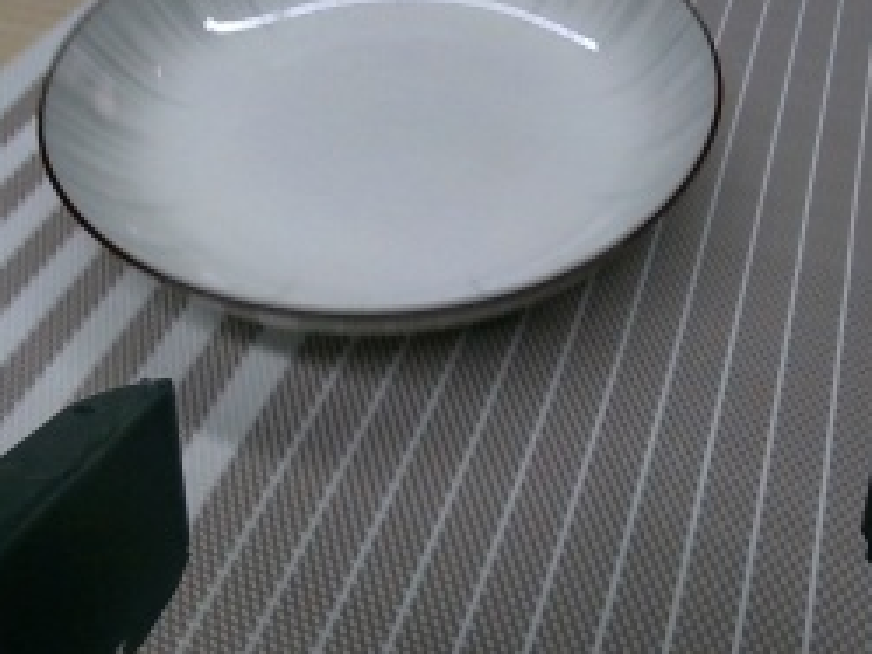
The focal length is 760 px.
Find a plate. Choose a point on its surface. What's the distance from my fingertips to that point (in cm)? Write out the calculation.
Where the fingertips would meet: at (517, 414), depth ≈ 11.2 cm
Plate: at (372, 124), depth ≈ 24.0 cm
Forward = object depth - fingertip depth = 24.0 - 11.2 = 12.8 cm
Right of the fingertips ≈ -3.5 cm
Down from the fingertips ≈ -8.3 cm
Total distance = √(forward² + right² + down²) = √(12.8² + (-3.5)² + (-8.3)²) = 15.7 cm
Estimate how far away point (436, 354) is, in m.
0.189
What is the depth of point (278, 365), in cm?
18.8
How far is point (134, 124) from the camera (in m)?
0.220
